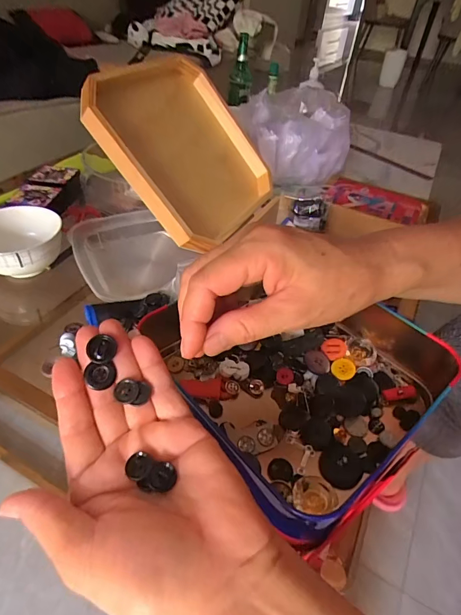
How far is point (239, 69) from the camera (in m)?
1.169
